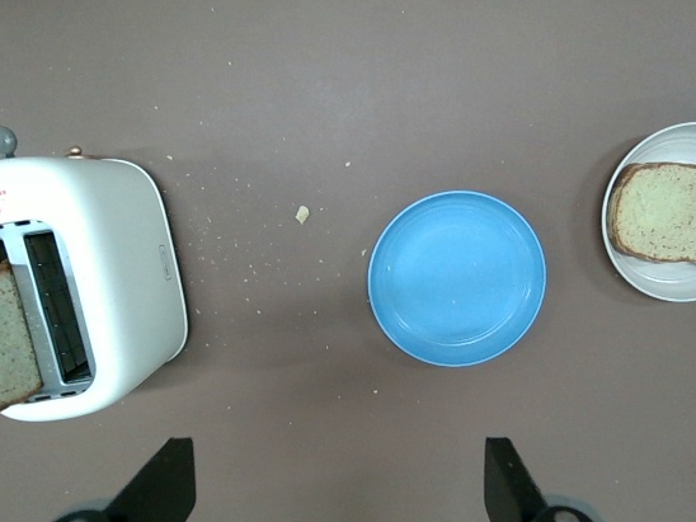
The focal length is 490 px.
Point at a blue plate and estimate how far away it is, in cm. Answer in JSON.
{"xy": [457, 278], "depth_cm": 56.7}
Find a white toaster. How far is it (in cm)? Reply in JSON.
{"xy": [114, 271], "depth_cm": 41.7}
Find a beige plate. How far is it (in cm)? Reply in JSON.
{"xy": [691, 286], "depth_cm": 56.5}
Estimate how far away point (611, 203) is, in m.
0.547
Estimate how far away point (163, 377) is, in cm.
58.1
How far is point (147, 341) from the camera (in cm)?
45.9
